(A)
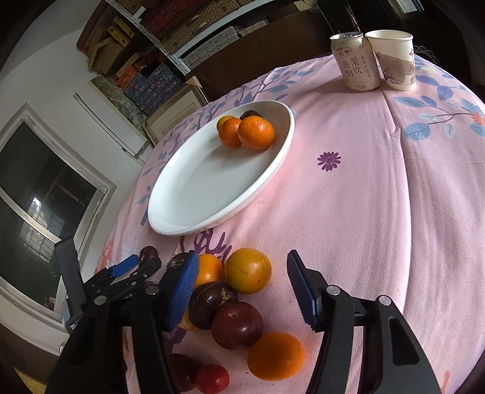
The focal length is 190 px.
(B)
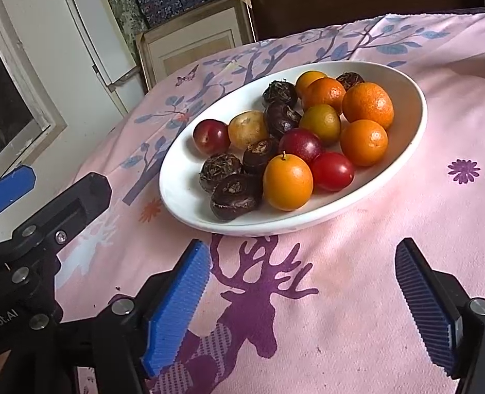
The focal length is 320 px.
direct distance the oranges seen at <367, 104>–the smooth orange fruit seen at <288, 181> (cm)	9
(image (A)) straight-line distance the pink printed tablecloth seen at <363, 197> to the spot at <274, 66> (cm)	104
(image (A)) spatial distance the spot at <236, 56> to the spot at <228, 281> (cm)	114
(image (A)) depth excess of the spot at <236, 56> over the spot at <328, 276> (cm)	69
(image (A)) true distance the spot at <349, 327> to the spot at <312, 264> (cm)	8
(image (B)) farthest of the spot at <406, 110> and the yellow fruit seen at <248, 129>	yellow fruit seen at <248, 129>
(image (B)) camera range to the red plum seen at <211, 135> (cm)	32
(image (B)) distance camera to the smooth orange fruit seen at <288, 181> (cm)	21
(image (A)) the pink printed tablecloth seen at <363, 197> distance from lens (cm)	13
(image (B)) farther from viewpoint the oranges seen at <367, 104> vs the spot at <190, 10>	spot at <190, 10>
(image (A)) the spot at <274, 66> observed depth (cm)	82
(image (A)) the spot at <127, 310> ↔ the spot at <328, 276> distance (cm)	13
